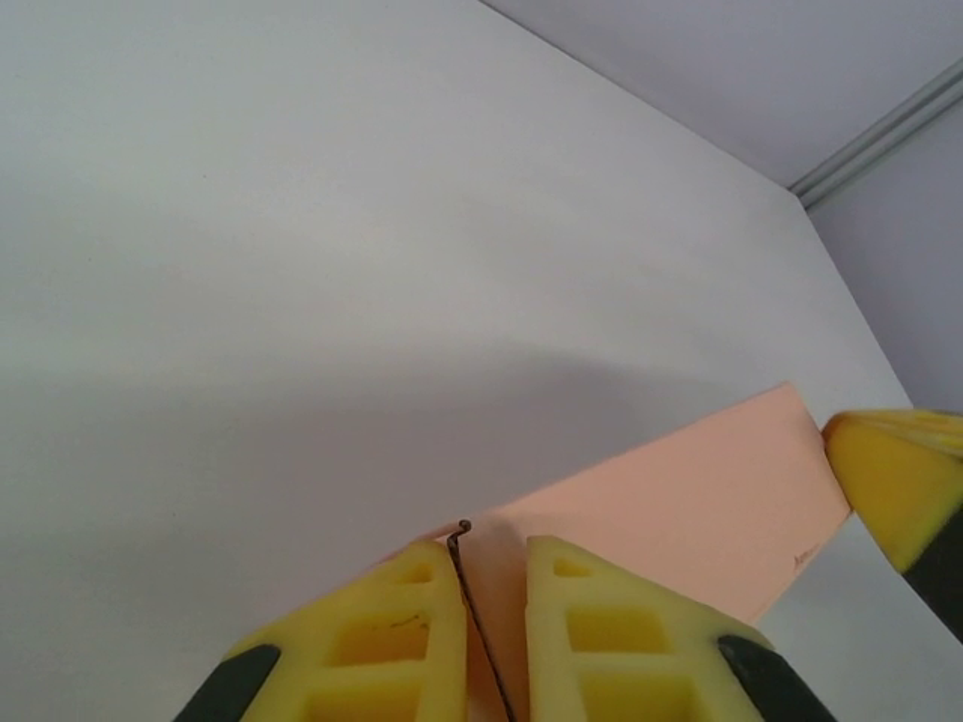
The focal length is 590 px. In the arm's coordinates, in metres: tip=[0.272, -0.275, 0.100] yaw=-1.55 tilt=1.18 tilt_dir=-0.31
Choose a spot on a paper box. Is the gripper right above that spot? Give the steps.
Paper box: pixel (676, 504)
Where the gripper would land: (489, 579)
Gap right in the picture ≈ 0.039 m
Gap up in the picture ≈ 0.019 m
Picture right, in the arm's axes = (cos(yaw), sin(yaw)) = (cos(-1.55), sin(-1.55)) = (0.021, -1.000)
Picture up, in the arm's axes = (-sin(yaw), cos(yaw)) = (1.000, 0.021)
Move = gap right × picture right + gap up × picture up = 0.039 × (0.021, -1.000) + 0.019 × (1.000, 0.021) = (0.020, -0.039) m
Target = tip + move = (0.272, -0.275) + (0.020, -0.039) = (0.292, -0.314) m
Distance to move = √(0.020² + (-0.039)²) = 0.044 m
Lined up (within 0.02 m)? 0.044 ≥ 0.02, so no
